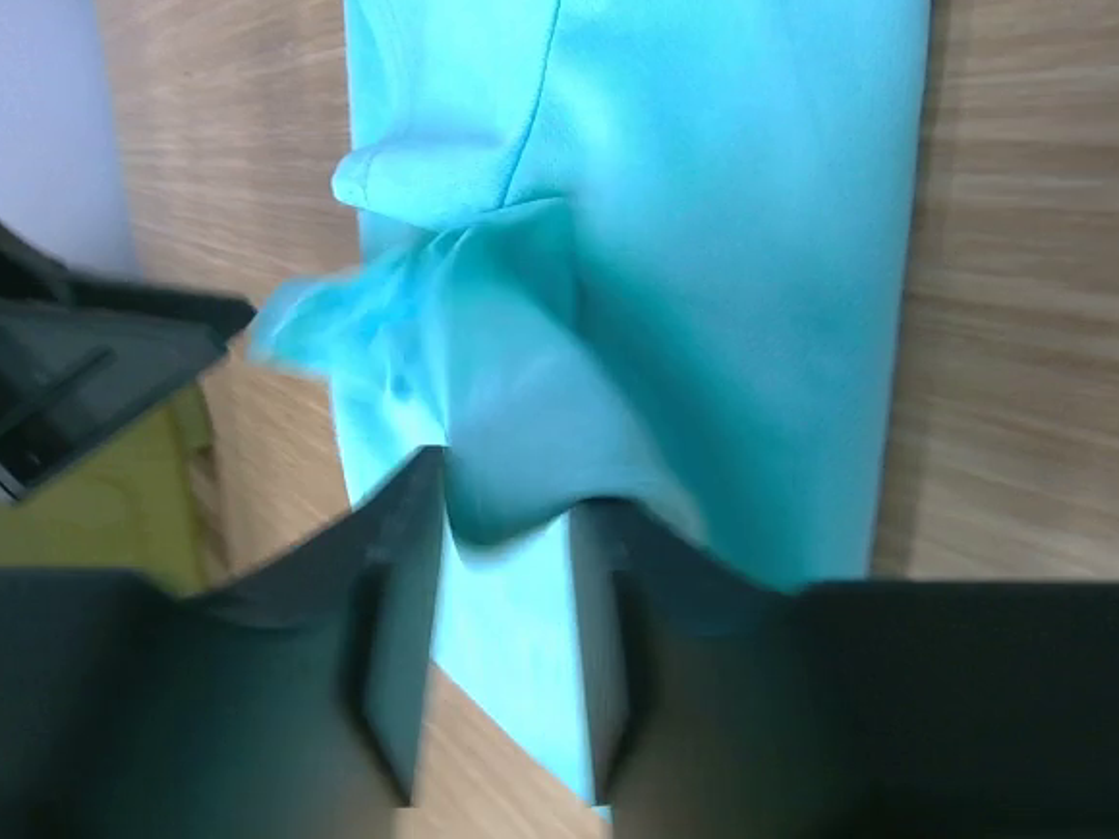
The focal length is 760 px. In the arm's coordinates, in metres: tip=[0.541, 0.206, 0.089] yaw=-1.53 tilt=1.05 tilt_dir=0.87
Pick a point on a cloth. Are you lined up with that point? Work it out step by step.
Cloth: at (627, 173)
Where the gripper would land if lowered straight down: (663, 421)
Error right in the image ≈ -0.016 m
Error up in the image ≈ 0.057 m
Image right, in the arm's axes = (cos(yaw), sin(yaw)) = (cos(-1.53), sin(-1.53)) = (0.041, -0.999)
Image up, in the arm's axes = (-sin(yaw), cos(yaw)) = (0.999, 0.041)
Move = error right · image right + error up · image up = -0.016 · (0.041, -0.999) + 0.057 · (0.999, 0.041) = (0.056, 0.018) m
Goal = tip + move = (0.541, 0.206) + (0.056, 0.018) = (0.597, 0.224) m
Distance to move = √(0.056² + 0.018²) = 0.059 m
Lined up (within 0.02 m)? 0.059 ≥ 0.02, so no
